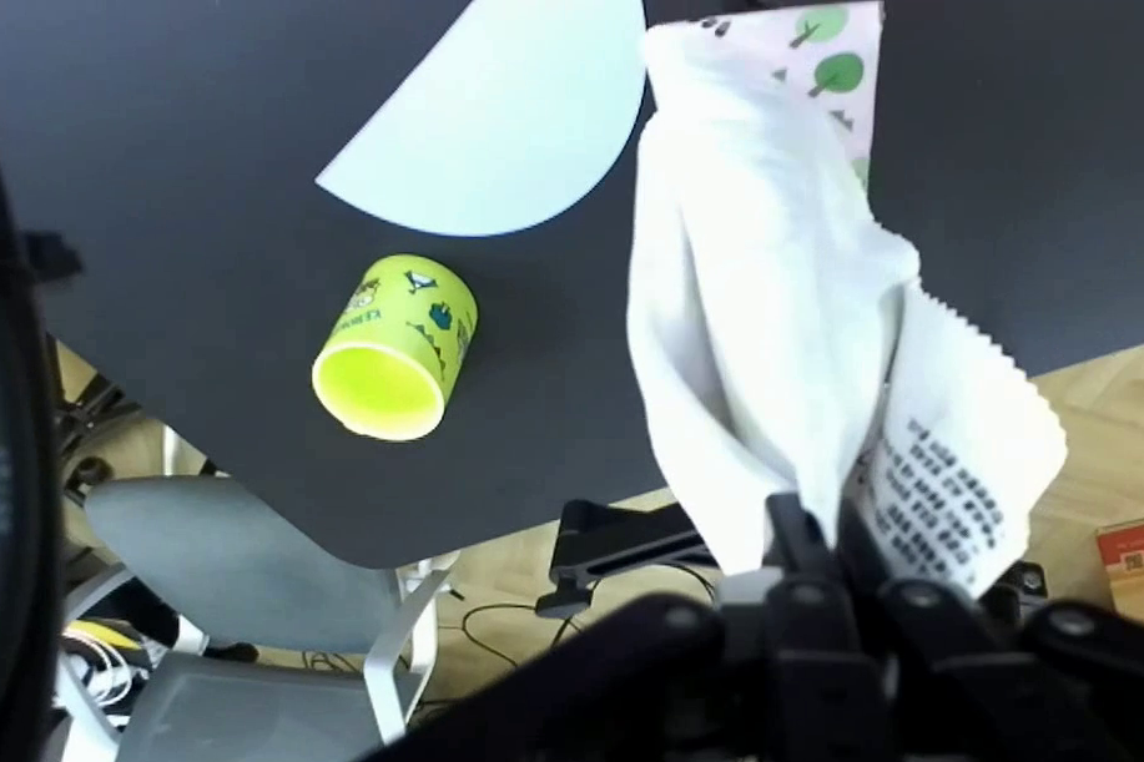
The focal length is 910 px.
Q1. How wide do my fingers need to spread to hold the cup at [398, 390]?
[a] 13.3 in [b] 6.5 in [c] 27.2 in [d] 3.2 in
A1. d

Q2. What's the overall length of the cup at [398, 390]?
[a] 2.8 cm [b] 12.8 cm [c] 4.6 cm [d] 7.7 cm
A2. b

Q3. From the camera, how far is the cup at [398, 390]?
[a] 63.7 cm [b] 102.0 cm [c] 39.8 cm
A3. a

